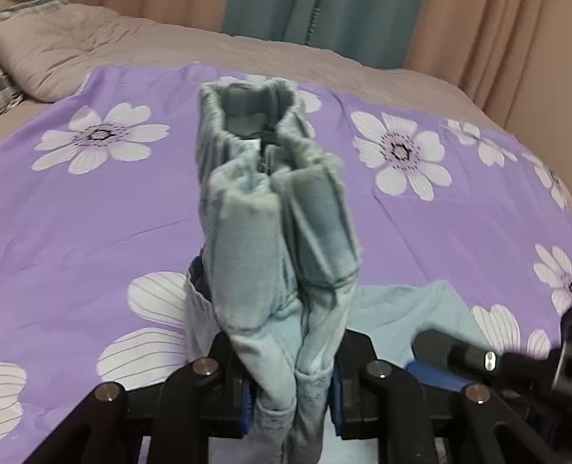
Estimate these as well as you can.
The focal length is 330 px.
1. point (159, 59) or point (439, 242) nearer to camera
point (439, 242)
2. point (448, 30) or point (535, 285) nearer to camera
point (535, 285)
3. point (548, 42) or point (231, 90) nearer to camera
point (231, 90)
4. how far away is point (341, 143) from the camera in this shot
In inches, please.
22.1 inches
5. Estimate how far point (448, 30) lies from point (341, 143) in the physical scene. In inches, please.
44.9 inches
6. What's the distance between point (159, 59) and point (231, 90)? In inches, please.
28.4 inches
